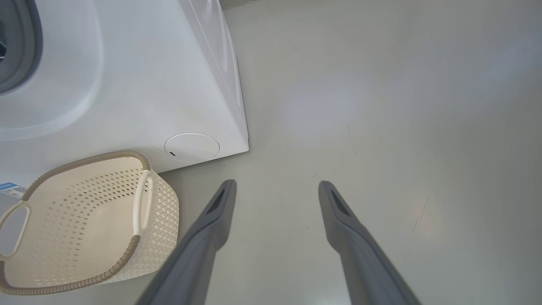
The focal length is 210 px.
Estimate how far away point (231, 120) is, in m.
0.352
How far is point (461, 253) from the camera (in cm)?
28.8
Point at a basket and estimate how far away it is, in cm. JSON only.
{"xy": [161, 203], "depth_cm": 33.0}
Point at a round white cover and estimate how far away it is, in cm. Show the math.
Location: (191, 146)
Endpoints: (165, 143), (218, 151)
Size in the image = √((218 - 165)² + (151 - 143)²) = 54 px
Actual size ≈ 9.8 cm
Distance = focal length · actual size / size in the image = 210 · 9.8 / 54 = 38.1 cm
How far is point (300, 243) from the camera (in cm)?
34.4
